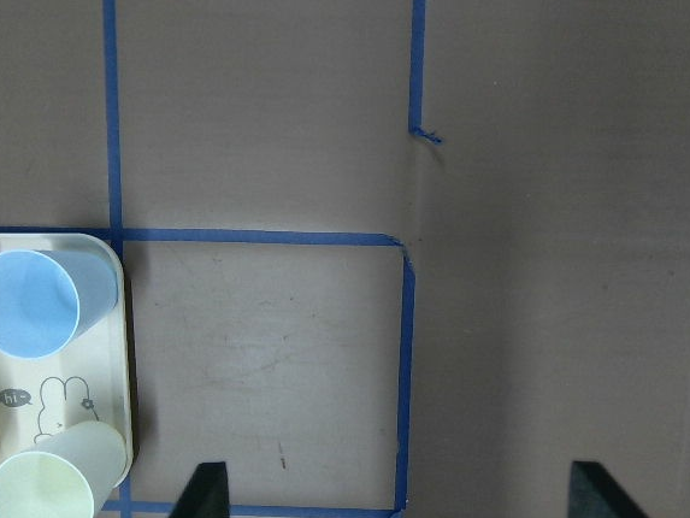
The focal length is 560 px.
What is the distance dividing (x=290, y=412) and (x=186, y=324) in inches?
4.53

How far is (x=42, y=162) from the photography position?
46.0 centimetres

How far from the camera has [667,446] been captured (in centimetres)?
46.0

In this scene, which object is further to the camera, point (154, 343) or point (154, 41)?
point (154, 343)

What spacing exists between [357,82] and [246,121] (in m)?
0.09

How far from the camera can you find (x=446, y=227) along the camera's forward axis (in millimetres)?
448

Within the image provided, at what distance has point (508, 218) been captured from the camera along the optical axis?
0.45 m

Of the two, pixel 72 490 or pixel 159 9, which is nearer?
pixel 159 9

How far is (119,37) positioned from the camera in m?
0.45

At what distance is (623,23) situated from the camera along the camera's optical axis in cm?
42.4

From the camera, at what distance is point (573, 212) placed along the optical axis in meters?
0.44

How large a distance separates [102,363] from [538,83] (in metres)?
0.42

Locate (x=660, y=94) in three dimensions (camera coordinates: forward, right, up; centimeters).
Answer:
(42.9, 24.5, 12.8)

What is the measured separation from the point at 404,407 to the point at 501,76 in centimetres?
27.9

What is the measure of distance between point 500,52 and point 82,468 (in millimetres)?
439

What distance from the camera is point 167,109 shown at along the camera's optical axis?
44.9 cm

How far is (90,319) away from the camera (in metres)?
0.41

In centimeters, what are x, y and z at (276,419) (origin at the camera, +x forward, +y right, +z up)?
(47.5, -5.8, -13.7)

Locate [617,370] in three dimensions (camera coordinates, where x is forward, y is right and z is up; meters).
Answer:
(0.455, 0.226, -0.092)

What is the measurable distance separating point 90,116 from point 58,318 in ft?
0.54
